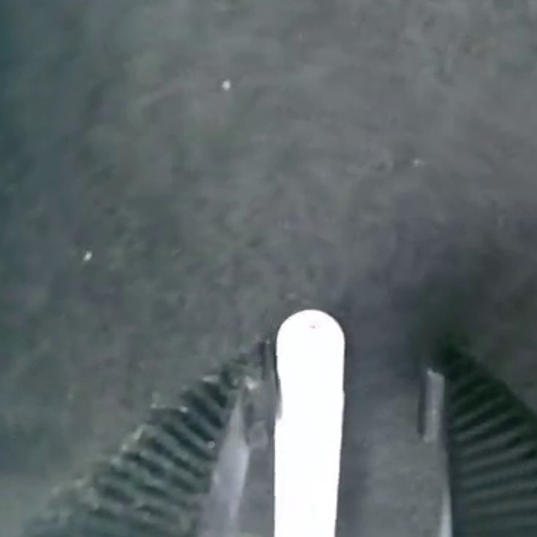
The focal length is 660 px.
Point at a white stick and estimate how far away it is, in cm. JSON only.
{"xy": [306, 425], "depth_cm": 13.8}
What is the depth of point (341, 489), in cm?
14.9
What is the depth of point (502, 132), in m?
0.107
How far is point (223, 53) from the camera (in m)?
0.105
